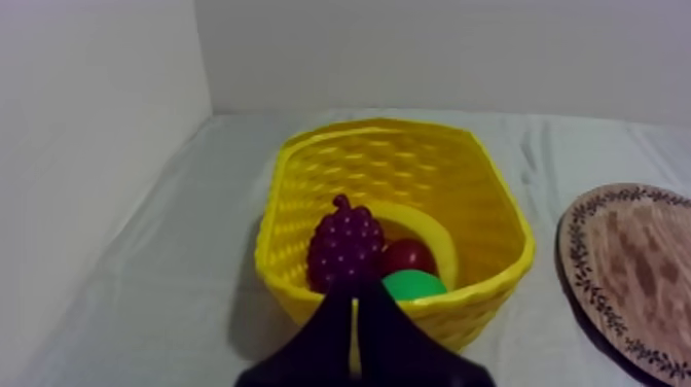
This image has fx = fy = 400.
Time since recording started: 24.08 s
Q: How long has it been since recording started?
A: It has been 24.08 s since recording started.
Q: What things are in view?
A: A basket holding toy-like grapes, a banana, and red and green round items, with a round patterned board beside it on a pale cloth.
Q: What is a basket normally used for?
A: It is normally used for holding or carrying things.
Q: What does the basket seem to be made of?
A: It seems to be made of plastic.
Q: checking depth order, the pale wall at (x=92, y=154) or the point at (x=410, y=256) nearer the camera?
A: the point at (x=410, y=256)
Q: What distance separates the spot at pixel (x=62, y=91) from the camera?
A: approximately 36.5 cm
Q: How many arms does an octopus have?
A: An octopus has eight arms.
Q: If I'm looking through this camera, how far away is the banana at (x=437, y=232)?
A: approximately 38.0 cm
